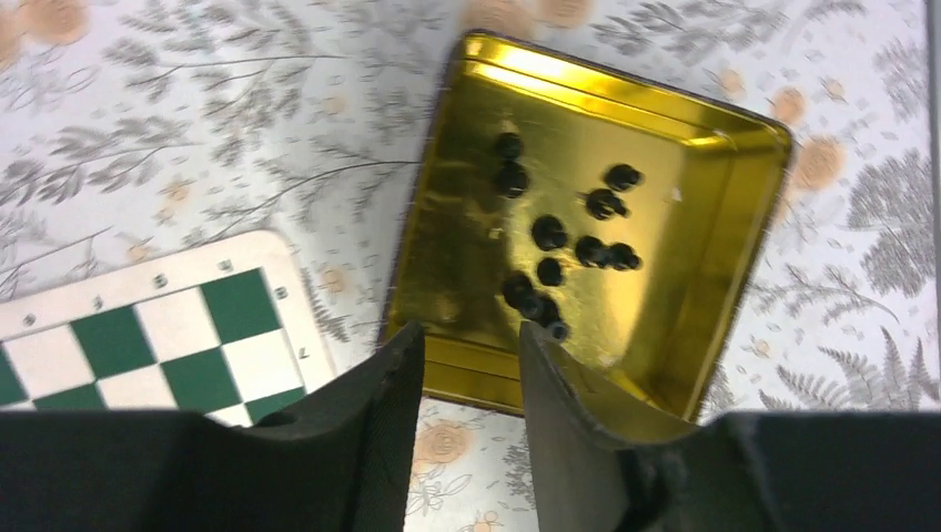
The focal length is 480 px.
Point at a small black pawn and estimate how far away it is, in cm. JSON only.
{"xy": [550, 237], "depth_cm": 26.6}
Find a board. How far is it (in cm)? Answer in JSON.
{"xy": [181, 333], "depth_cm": 27.1}
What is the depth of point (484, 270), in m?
0.276
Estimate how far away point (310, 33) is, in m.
0.249
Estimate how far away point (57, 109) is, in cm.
24.7
